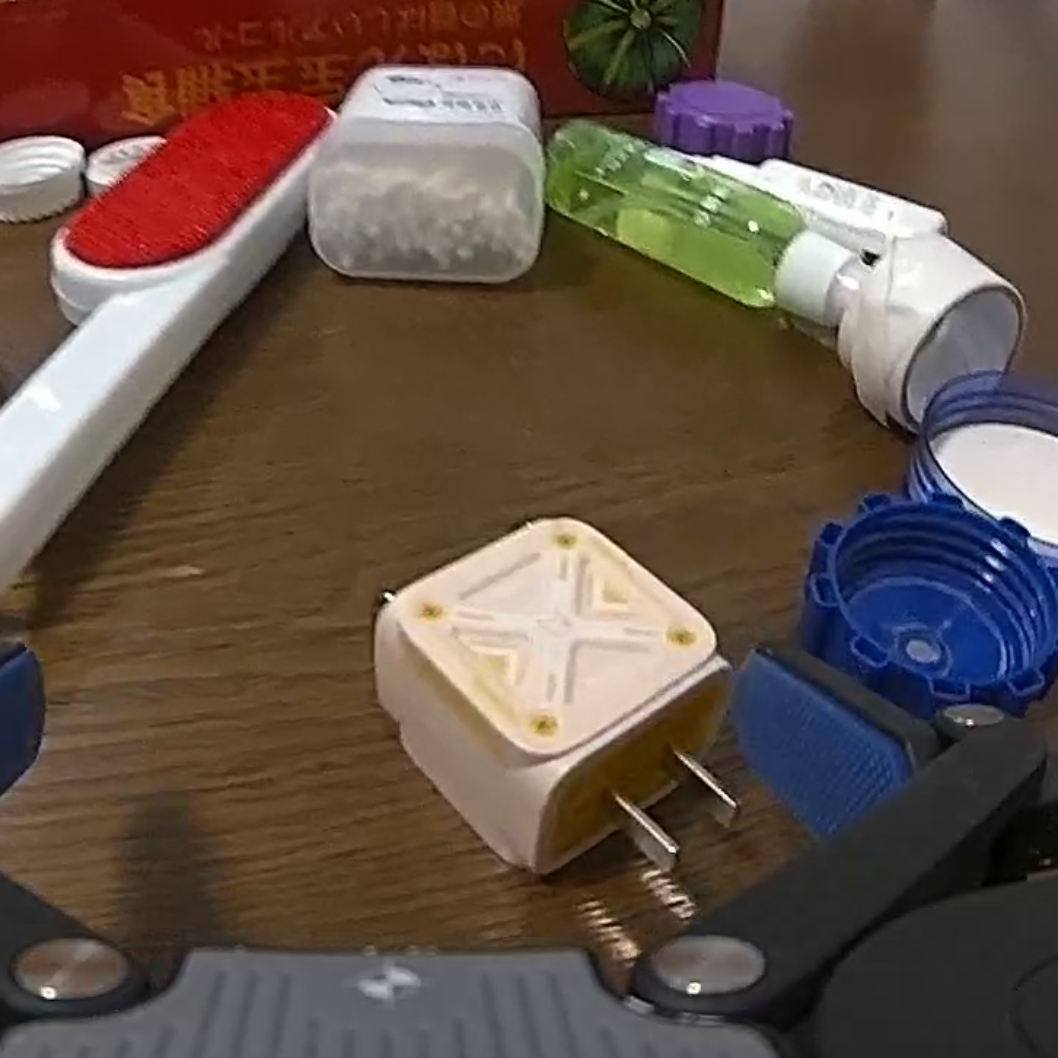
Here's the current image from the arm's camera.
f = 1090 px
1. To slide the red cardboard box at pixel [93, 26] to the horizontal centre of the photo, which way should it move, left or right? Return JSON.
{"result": "right"}
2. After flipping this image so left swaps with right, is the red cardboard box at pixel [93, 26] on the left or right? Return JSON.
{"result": "right"}
